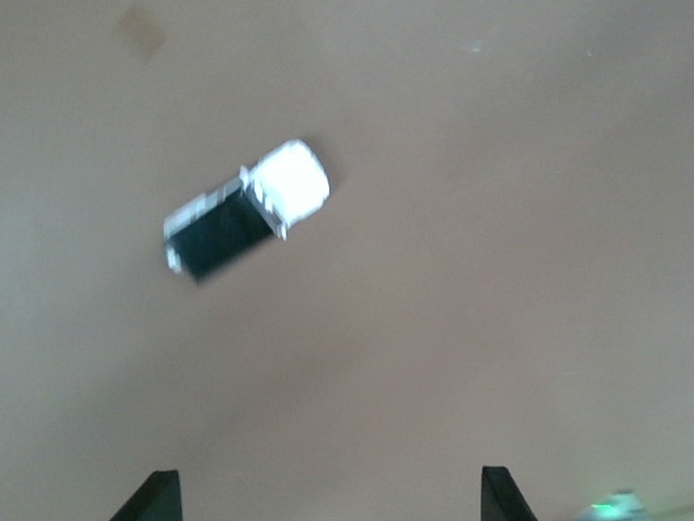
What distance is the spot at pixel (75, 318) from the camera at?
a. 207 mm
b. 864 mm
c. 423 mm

c.

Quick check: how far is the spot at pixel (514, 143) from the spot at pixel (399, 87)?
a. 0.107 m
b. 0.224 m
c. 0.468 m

a.

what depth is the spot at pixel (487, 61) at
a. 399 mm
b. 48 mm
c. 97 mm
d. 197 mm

a.

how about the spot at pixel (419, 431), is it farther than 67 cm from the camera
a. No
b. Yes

a.

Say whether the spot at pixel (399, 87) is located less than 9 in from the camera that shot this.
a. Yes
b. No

b.

